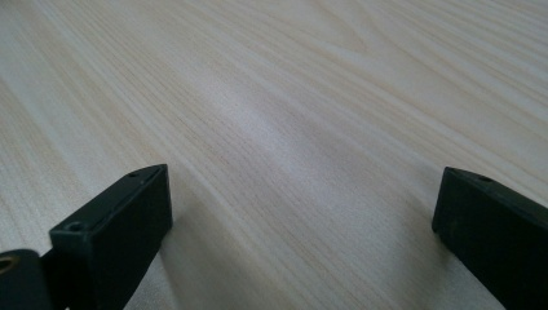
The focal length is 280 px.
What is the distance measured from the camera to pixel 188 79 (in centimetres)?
12.7

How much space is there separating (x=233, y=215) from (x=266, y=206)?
12 mm

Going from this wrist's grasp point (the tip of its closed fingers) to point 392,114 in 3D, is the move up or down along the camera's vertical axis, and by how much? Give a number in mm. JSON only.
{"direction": "up", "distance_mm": 24}

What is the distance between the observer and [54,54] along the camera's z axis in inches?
5.34

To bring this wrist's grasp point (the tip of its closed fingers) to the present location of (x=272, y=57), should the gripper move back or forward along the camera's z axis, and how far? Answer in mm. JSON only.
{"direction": "forward", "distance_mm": 22}

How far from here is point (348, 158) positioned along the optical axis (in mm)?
109

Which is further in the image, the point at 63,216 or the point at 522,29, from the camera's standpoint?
the point at 522,29

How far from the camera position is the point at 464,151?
110mm

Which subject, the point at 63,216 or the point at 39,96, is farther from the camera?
the point at 39,96

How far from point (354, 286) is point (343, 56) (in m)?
0.100

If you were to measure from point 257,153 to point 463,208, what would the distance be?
0.069 meters

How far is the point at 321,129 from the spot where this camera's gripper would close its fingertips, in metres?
0.020

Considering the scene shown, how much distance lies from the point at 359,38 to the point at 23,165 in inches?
6.17

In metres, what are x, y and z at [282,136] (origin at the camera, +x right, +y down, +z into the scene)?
(0.004, -0.007, 0.114)

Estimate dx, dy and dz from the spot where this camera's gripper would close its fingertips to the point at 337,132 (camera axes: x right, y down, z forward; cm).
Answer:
(1.7, -1.6, 0.2)

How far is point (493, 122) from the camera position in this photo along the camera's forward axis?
11.6 cm

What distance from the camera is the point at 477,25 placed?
144 millimetres

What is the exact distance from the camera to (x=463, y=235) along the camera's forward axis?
7.5cm

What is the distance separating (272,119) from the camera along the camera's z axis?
0.385 ft

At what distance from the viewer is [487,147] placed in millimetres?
111

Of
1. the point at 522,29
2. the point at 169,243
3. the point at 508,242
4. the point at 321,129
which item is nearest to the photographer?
the point at 508,242

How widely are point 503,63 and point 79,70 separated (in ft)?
0.654

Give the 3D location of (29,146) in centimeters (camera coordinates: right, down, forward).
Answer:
(-9.8, -0.3, 11.2)

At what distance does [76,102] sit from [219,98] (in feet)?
0.205

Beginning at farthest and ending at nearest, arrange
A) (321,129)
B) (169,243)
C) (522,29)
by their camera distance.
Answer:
(522,29), (321,129), (169,243)

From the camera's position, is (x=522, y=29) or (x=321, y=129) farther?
(x=522, y=29)

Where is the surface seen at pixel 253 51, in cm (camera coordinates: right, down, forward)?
(-0.9, -5.0, 13.6)
